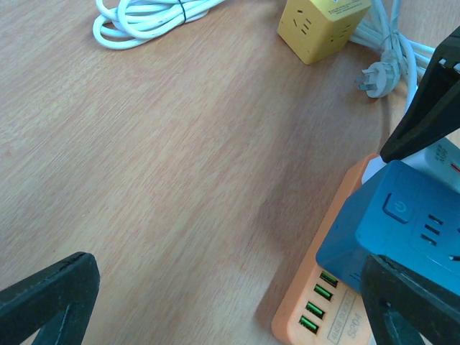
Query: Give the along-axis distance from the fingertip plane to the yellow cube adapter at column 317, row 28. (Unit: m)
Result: 0.234 metres
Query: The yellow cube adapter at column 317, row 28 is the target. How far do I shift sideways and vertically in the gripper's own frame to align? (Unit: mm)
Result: Right: 83 millimetres, up: 78 millimetres
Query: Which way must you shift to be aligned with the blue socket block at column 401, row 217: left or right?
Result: Right
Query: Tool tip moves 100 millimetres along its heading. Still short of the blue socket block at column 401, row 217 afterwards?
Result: No
